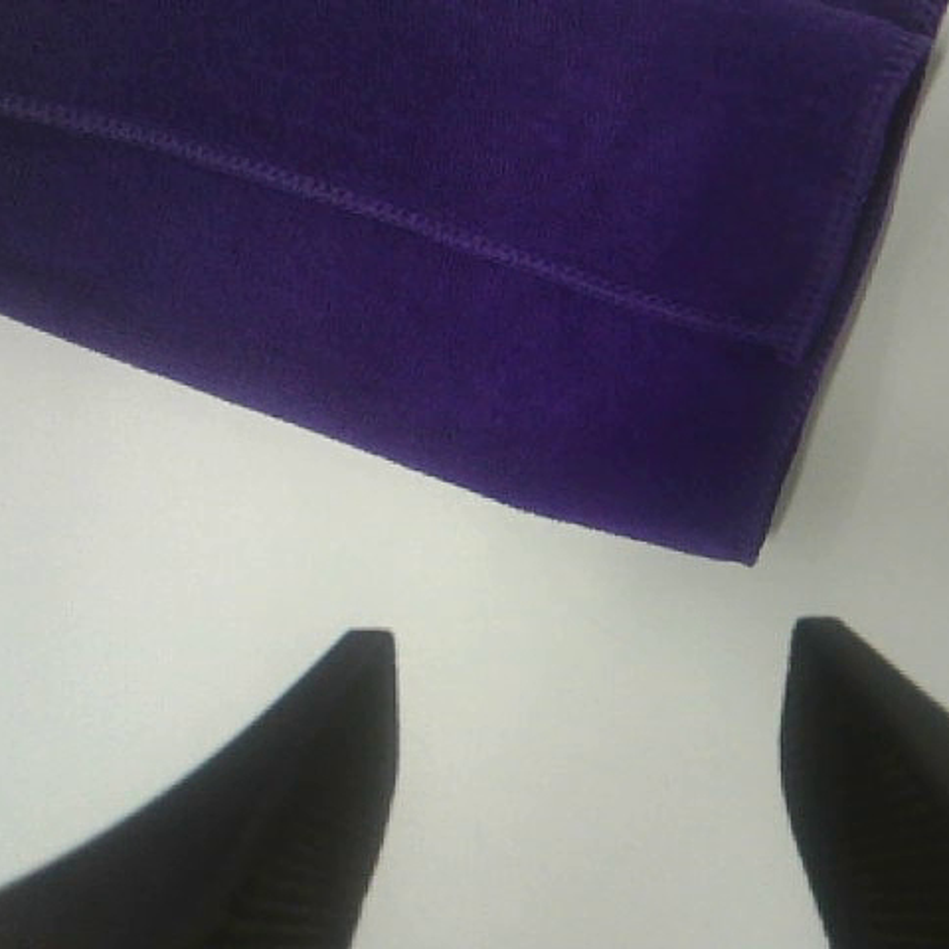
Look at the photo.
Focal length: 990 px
tip-to-towel seen at [528, 248] offset:
10mm to the left, 35mm up and 115mm forward.
